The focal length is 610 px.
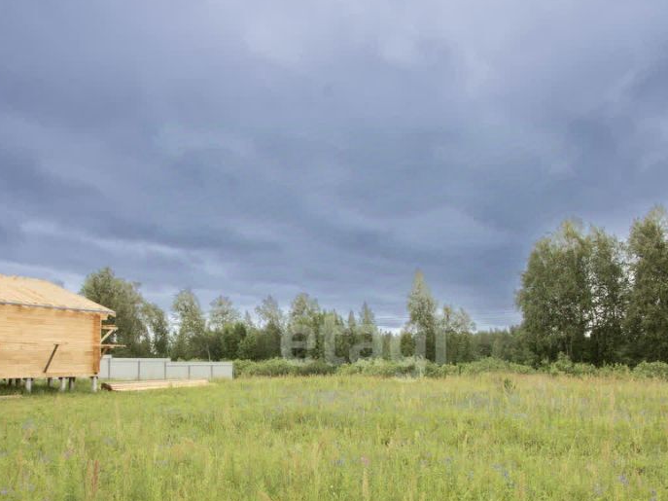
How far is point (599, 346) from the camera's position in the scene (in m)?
42.7

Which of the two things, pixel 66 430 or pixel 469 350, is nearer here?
pixel 66 430

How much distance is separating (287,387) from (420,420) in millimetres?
9878

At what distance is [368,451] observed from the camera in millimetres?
7203

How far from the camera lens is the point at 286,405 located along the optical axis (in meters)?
13.0

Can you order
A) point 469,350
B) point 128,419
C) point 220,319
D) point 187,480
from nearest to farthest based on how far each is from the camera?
point 187,480
point 128,419
point 469,350
point 220,319

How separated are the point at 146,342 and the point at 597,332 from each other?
143 feet

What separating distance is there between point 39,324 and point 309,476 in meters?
21.7

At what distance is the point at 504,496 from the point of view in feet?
16.7

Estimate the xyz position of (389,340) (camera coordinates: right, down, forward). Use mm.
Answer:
(4854, 7796, 52209)

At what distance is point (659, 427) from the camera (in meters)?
9.11

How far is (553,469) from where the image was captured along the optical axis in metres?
6.28

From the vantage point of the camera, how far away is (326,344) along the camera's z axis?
53316 millimetres

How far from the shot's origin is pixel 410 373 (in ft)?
94.2

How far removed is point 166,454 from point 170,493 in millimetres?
2130

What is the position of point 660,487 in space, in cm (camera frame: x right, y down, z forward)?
(301, 219, 548)

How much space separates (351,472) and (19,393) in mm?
21334

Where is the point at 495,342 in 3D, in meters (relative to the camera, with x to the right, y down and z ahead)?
(15.39, 8.78, 57.00)

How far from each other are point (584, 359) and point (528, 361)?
13.1ft

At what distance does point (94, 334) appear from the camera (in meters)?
27.1

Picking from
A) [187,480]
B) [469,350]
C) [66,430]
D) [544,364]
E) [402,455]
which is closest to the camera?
[187,480]

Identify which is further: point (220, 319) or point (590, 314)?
point (220, 319)

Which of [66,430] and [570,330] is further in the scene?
[570,330]
